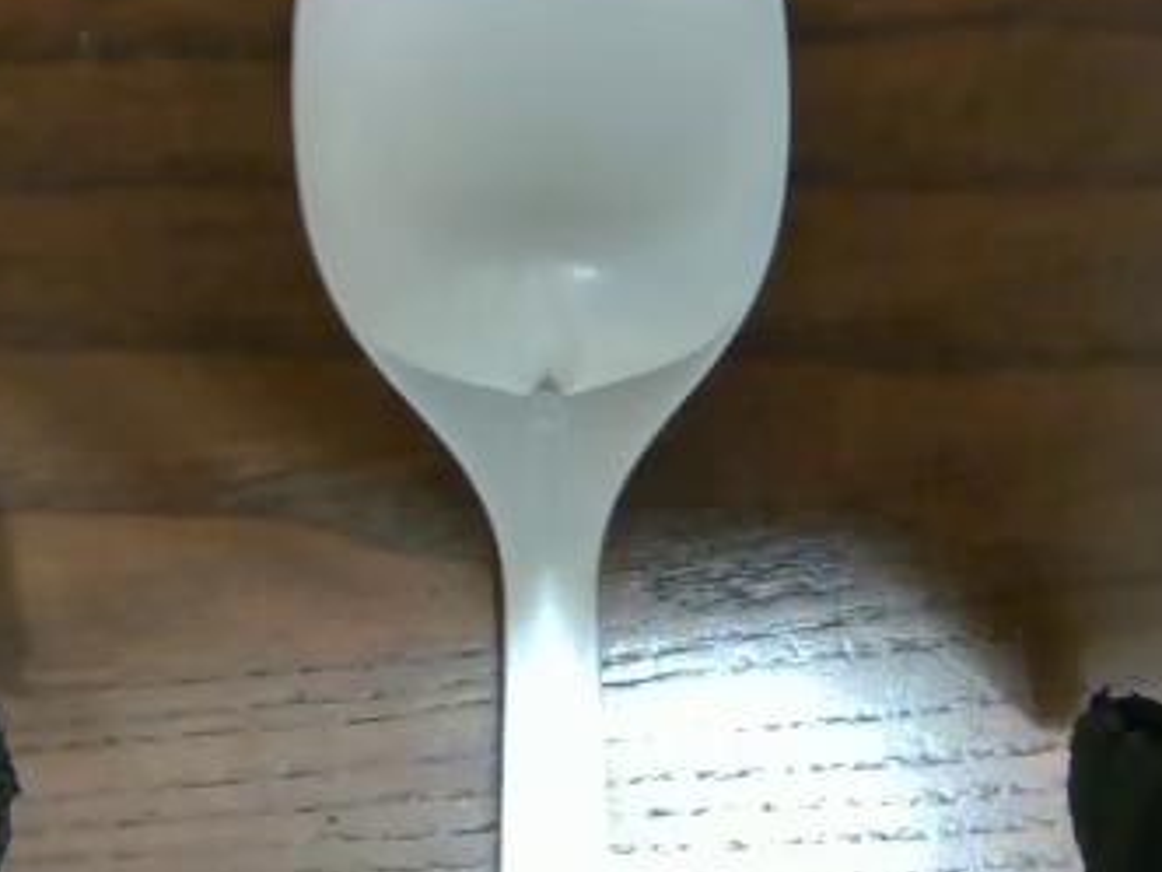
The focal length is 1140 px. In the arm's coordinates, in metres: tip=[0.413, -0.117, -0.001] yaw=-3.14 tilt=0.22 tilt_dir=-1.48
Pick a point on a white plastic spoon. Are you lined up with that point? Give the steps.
White plastic spoon: pixel (537, 26)
Where the gripper would land: (517, 717)
Offset right in the image: about 0.001 m
Offset up in the image: about 0.059 m
Image right, in the arm's axes = (cos(yaw), sin(yaw)) = (cos(-3.14), sin(-3.14)) = (-1.000, -0.002)
Image up, in the arm's axes = (-sin(yaw), cos(yaw)) = (0.002, -1.000)
Move = offset right * image right + offset up * image up = 0.001 * (-1.000, -0.002) + 0.059 * (0.002, -1.000) = (-0.001, -0.059) m
Target = tip + move = (0.413, -0.117) + (-0.001, -0.059) = (0.412, -0.176) m
Distance to move = sqrt((-0.001)^2 + (-0.059)^2) = 0.059 m
Lined up (within 0.02 m)? 0.059 >= 0.02, so no
